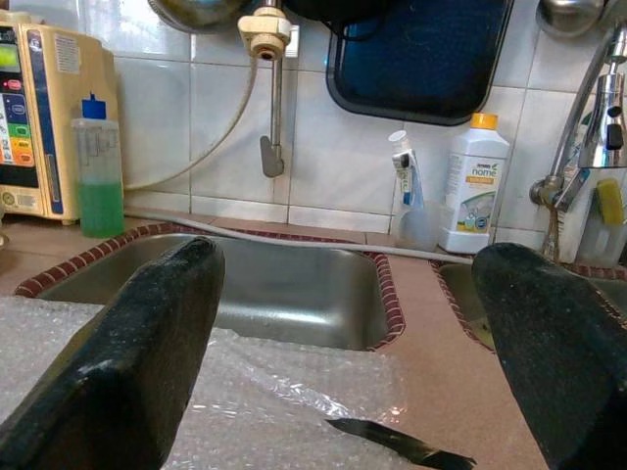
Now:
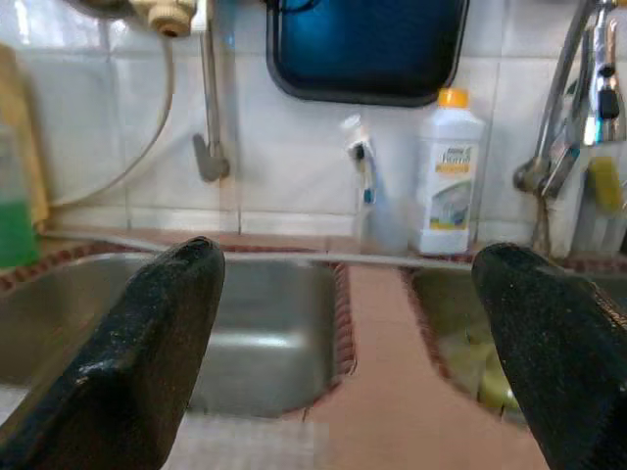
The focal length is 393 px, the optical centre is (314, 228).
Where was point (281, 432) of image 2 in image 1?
[362, 359]
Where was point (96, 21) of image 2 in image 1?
[183, 34]
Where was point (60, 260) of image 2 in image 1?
[139, 235]
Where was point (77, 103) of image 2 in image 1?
[158, 102]
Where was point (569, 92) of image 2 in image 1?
[584, 122]
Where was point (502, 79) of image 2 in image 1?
[526, 107]
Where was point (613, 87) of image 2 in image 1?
[620, 123]
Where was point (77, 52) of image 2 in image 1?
[163, 59]
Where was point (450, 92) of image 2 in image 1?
[482, 115]
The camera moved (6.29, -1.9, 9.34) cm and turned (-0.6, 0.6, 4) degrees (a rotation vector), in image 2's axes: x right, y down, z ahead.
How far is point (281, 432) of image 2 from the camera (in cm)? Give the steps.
Same point in image 1: (362, 359)
Lens distortion: small
With the camera's turn undone = (362, 359) rotated by (0.6, -0.6, -4) degrees = (367, 351)
Parallax in x = 367 − 281 = 86 px
Pixels from centre = 367 − 314 = 53 px
Depth = (focal length × move right − pixels from centre × move ahead) / parallax = (393 × 6.29 − 53 × 9.34) / 86 = (2471.97 − 495.02) / 86 = 1976.95 / 86 = 23.0 cm
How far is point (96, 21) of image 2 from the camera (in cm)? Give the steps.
Same point in image 1: (183, 34)
Lens distortion: small
With the camera's turn undone = (183, 34) rotated by (0.6, -0.6, -4) degrees = (164, 38)
Parallax in x = 164 − 96 = 68 px
Pixels from centre = 164 − 314 = -150 px
Depth = (focal length × move right − pixels from centre × move ahead) / parallax = (393 × 6.29 − (-150) × 9.34) / 68 = (2471.97 − (-1401)) / 68 = 3872.97 / 68 = 57.0 cm
